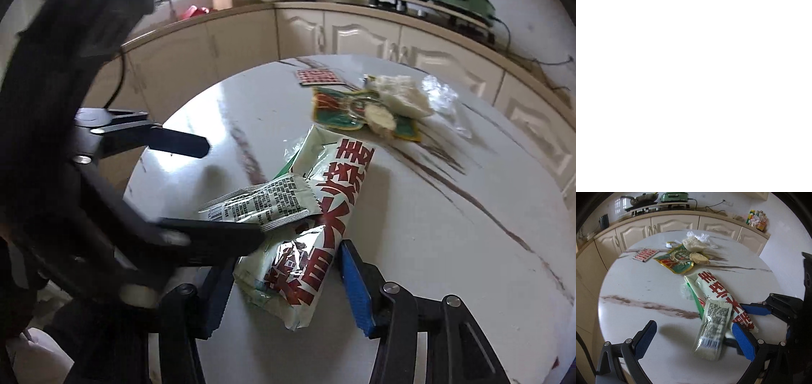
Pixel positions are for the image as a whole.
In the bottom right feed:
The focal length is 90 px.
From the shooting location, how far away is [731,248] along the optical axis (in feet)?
0.979

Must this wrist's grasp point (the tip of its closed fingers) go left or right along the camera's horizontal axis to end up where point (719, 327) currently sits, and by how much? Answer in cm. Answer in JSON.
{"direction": "right", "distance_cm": 3.2}

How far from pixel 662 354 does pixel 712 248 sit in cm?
30.8

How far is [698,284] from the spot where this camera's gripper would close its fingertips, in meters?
0.061

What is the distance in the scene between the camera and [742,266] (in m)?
0.237

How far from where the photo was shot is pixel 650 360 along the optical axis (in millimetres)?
94

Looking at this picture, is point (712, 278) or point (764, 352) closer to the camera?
point (764, 352)

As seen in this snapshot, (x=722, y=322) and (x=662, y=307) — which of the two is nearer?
(x=722, y=322)

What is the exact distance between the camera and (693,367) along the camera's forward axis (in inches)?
3.82

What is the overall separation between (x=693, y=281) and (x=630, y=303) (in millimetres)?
120

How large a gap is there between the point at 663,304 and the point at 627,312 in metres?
0.069

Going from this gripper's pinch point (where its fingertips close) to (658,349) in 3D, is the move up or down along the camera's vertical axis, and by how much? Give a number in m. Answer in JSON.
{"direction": "down", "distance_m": 0.038}

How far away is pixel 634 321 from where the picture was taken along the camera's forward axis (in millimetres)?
121

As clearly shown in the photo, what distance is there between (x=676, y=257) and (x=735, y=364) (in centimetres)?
24.6

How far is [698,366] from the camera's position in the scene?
0.098 m

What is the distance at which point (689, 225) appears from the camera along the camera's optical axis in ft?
1.984

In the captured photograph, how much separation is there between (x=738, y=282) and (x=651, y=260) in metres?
0.215

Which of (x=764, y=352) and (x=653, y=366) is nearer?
(x=764, y=352)

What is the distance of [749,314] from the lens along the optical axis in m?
0.152

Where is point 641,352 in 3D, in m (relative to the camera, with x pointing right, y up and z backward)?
(-0.050, -0.054, -0.066)

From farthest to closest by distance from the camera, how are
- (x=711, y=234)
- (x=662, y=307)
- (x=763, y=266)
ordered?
(x=711, y=234)
(x=763, y=266)
(x=662, y=307)

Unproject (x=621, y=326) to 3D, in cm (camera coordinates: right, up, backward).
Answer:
(-11.9, -5.0, -11.1)

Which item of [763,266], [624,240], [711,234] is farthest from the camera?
[624,240]

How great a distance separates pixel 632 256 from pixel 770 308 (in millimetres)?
350

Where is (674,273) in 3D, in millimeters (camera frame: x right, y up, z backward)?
(-40, 45, -176)

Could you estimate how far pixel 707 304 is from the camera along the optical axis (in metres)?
0.129

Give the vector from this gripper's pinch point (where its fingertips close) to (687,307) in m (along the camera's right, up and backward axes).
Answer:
(-0.011, 0.016, -0.016)
